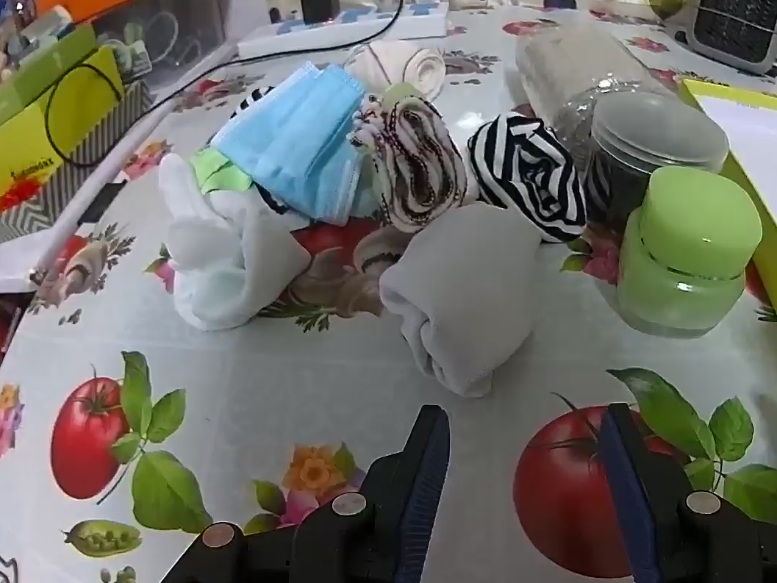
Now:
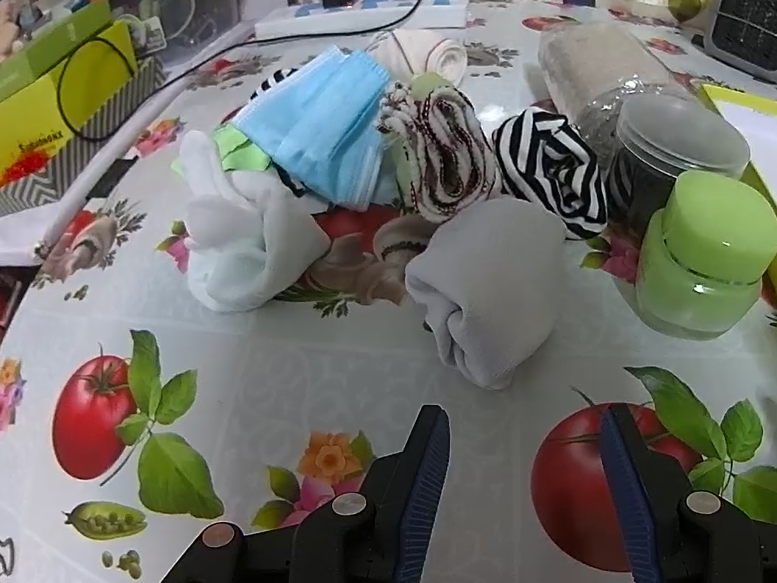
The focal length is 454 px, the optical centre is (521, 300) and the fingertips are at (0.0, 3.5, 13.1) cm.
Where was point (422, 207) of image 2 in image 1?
[394, 218]
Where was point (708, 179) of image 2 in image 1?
[684, 174]
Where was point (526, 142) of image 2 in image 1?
[501, 148]
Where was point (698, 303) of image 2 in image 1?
[682, 301]
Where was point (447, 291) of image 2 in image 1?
[416, 301]
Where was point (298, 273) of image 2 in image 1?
[279, 289]
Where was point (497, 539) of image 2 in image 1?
[480, 547]
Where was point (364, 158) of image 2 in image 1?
[342, 172]
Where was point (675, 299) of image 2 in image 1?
[657, 298]
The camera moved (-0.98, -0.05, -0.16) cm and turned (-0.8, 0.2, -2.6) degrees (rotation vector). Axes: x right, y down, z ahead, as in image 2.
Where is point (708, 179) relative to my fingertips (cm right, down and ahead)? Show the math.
Same point in image 1: (684, 174)
Lens distortion: too large to triangulate
Depth ≈ 17.5 cm
Right of the camera ≈ 7.9 cm
Down from the camera ≈ -5.1 cm
Offset = (right, down, depth) - fingertips = (7.9, -5.1, 17.5) - (0.0, 3.5, 13.1) = (7.9, -8.6, 4.4) cm
If I closed now, would that point be between the fingertips? no
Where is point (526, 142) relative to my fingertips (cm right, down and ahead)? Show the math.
Same point in image 1: (501, 148)
Lens distortion: small
Corrected for the turn = (501, 148) rotated by (0.8, -0.2, 2.6) degrees = (506, 140)
Disparity in x = 506 - 526 = -20 px
Pixels from centre = 506 - 521 = -15 px
Depth = (focal length × move right - pixels from centre × move ahead) / disparity = (454 × (-0.98) - (-15) × (-0.16)) / (-20) = (-444.92 - 2.4) / (-20) = -447.32 / (-20) = 22.4 cm
Right of the camera ≈ 0.3 cm
Down from the camera ≈ -8.1 cm
Offset = (right, down, depth) - fingertips = (0.3, -8.1, 22.4) - (0.0, 3.5, 13.1) = (0.3, -11.6, 9.3) cm
If I closed now, would that point be between the fingertips? no
